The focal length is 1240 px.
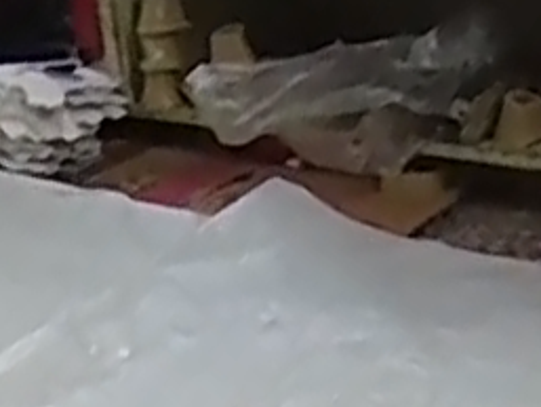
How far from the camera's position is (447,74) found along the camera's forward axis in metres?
1.015

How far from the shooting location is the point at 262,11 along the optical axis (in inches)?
50.19

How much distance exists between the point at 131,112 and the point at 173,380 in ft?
1.545

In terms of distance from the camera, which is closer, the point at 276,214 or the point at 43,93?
the point at 276,214

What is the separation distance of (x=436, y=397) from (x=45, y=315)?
0.303m

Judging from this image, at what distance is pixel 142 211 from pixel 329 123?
172 mm

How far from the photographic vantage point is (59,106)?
3.805ft

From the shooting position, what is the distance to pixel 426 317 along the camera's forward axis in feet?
2.770

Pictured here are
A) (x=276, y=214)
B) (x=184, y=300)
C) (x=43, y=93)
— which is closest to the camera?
(x=184, y=300)

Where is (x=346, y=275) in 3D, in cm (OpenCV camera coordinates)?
(5.6, 5.3, 92.2)

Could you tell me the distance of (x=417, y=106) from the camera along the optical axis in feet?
3.334

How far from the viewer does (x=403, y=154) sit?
1.043 meters

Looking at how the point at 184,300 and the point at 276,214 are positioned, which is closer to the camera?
the point at 184,300

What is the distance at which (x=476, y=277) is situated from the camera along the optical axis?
2.999 ft

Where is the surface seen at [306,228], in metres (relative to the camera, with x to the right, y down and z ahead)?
(0.028, 0.020, 0.988)

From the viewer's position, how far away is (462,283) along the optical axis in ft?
2.958

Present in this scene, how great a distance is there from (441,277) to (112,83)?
0.462m

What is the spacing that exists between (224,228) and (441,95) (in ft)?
0.680

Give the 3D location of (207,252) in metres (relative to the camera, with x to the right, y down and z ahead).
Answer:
(-0.047, 0.037, 0.960)

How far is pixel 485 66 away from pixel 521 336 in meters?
0.323

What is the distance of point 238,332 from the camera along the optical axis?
862 millimetres

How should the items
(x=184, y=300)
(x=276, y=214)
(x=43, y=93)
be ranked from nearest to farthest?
(x=184, y=300) → (x=276, y=214) → (x=43, y=93)
